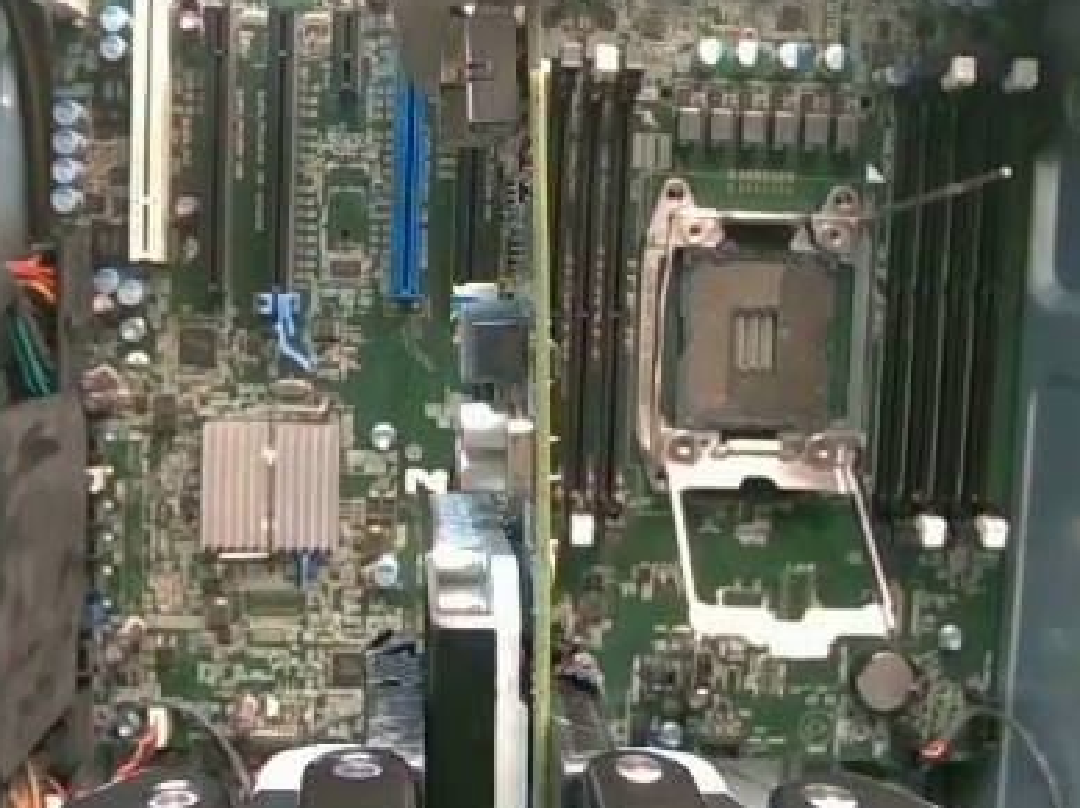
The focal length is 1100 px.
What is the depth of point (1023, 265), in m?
0.362
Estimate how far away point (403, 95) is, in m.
0.347
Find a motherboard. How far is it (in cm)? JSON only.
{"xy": [756, 48], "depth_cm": 35.1}
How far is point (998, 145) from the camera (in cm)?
35.7
